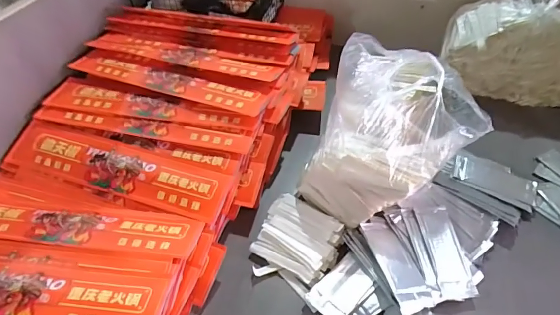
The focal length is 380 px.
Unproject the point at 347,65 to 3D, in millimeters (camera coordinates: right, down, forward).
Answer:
(84, -114, 475)

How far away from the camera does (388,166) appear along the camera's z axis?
1.466 feet

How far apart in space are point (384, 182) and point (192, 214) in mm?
245

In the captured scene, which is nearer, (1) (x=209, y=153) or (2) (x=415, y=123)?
(2) (x=415, y=123)

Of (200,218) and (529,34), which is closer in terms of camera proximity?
(200,218)

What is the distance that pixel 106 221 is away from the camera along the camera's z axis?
482 millimetres

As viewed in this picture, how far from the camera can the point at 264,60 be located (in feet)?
2.06

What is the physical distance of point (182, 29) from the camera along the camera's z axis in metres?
0.68

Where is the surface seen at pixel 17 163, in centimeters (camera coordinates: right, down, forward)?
(-38.6, 1.0, 57.3)

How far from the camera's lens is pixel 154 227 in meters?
0.47

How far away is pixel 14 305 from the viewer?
389 millimetres

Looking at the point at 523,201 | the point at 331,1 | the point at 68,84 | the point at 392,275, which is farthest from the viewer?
the point at 331,1

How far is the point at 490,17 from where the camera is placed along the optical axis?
25.93 inches

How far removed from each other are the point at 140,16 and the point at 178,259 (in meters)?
0.47

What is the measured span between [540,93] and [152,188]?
0.68 m

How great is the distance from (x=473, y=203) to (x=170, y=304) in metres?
0.42

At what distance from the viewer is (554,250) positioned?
501 millimetres

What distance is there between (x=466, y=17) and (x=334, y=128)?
39.9 cm

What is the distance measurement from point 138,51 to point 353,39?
0.38m

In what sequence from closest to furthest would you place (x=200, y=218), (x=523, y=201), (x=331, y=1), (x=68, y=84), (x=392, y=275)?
1. (x=392, y=275)
2. (x=200, y=218)
3. (x=523, y=201)
4. (x=68, y=84)
5. (x=331, y=1)

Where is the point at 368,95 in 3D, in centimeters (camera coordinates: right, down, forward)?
(10.3, -7.2, 44.4)

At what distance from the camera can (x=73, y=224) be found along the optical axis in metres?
0.48
